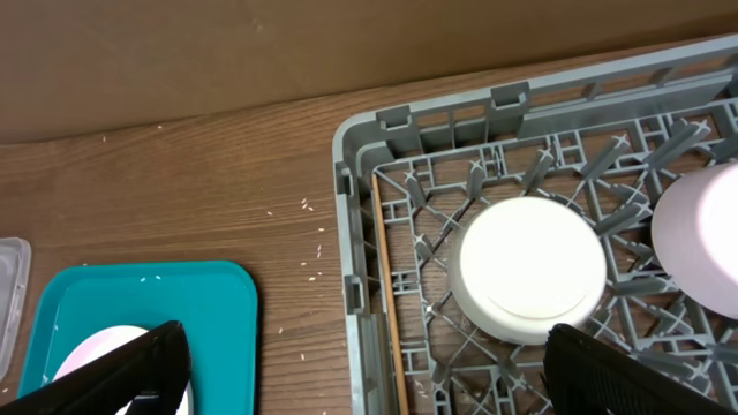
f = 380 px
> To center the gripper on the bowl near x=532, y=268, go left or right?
right
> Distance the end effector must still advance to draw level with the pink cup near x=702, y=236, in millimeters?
146
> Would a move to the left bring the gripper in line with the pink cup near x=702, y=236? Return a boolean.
false
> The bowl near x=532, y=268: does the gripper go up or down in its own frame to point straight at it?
down
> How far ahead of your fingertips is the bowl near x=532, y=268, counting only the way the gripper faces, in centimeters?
15.0
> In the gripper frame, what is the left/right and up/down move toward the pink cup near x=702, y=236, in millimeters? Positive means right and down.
(223, 50)
